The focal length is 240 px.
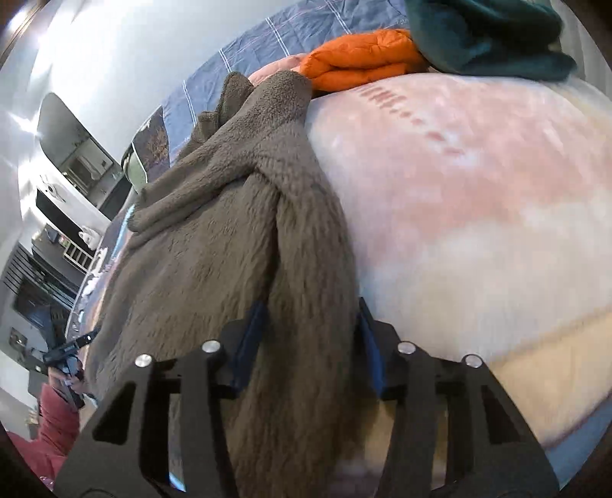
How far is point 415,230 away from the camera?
0.372 feet

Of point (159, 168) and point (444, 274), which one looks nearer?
point (444, 274)

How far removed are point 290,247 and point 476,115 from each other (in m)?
0.177

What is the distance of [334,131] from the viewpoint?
0.740ft

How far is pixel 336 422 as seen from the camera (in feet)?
0.248

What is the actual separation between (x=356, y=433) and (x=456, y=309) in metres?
0.065

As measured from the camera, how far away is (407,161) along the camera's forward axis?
0.470 feet

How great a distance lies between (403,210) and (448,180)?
0.116 feet

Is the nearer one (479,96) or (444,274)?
(444,274)

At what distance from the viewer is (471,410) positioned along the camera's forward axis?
4.1 centimetres

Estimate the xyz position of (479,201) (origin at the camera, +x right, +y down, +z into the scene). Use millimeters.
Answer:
(92, -23, 99)

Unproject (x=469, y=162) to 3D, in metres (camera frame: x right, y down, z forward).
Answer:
(0.101, -0.051, 0.115)

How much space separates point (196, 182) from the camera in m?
0.269

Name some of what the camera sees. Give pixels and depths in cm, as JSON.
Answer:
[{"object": "folded orange garment", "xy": [363, 58], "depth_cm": 28.5}, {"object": "blanket", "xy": [477, 191], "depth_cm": 10.2}]

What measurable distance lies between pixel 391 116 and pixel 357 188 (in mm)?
96

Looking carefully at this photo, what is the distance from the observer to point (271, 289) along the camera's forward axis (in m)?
0.130

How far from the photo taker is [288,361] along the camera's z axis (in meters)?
0.097

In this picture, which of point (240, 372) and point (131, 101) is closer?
point (240, 372)
